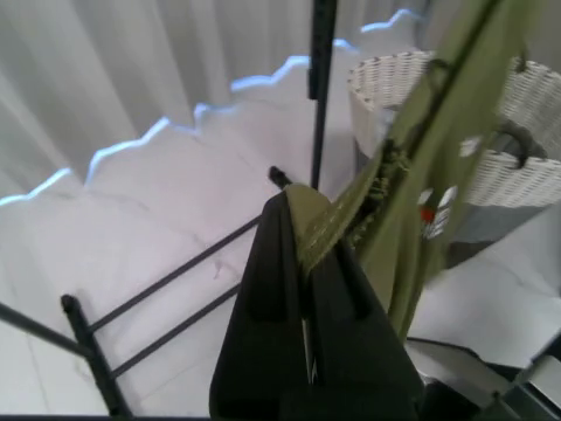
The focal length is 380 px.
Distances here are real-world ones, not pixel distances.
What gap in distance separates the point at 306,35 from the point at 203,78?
18.62 inches

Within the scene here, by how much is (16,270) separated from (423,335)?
3.752 ft

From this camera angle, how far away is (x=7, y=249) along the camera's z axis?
43.70 inches

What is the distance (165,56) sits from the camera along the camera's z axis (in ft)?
3.75

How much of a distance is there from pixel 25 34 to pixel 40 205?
0.54 m

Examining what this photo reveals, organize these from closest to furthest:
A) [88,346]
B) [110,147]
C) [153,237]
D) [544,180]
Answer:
[544,180] → [88,346] → [153,237] → [110,147]

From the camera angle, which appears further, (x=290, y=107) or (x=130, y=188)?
(x=290, y=107)

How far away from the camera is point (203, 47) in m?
1.22

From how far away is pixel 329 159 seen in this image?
4.171 feet

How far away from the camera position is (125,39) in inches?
42.85

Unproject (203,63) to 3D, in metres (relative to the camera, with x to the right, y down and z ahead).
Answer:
(-0.260, -0.498, 1.269)

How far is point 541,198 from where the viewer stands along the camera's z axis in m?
0.76

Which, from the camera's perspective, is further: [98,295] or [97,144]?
[97,144]

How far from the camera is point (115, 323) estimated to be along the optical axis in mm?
973

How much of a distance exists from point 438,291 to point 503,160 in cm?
45.1

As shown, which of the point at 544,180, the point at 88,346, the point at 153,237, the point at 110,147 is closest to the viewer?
the point at 544,180

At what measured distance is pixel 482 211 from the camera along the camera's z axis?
79.1cm

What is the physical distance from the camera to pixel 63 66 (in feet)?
3.38

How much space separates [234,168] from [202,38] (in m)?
0.43

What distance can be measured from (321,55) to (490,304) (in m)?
0.76

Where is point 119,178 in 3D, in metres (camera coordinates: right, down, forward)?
(-0.546, -0.110, 1.258)

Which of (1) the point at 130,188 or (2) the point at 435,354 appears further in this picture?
(1) the point at 130,188

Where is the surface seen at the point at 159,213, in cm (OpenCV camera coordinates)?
(-38.0, 0.9, 117.2)
